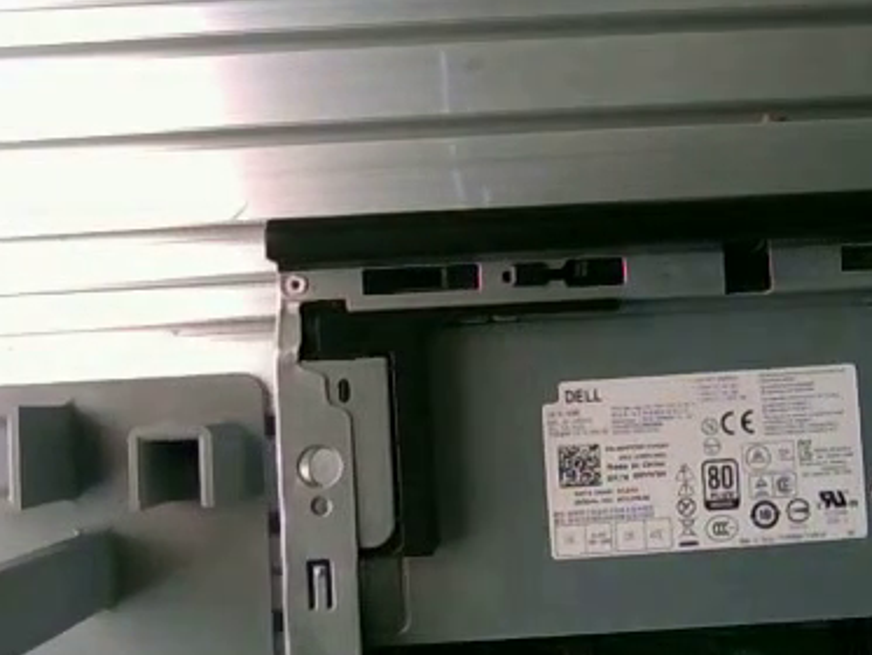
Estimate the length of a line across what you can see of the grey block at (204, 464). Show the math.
Real span ≈ 4.4 cm
Endpoints: (129, 467), (246, 463)
Span in the image = √((246 - 129)² + (467 - 463)²) = 117 px
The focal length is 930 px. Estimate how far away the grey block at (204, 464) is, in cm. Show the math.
Depth = focal length × real span / span in the image = 930 × 4.4 / 117 = 35.0 cm
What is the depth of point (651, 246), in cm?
21.5
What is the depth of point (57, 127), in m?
0.382
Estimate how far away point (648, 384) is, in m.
0.224
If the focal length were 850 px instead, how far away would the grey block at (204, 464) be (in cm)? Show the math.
Depth = focal length × real span / span in the image = 850 × 4.4 / 117 = 32.0 cm
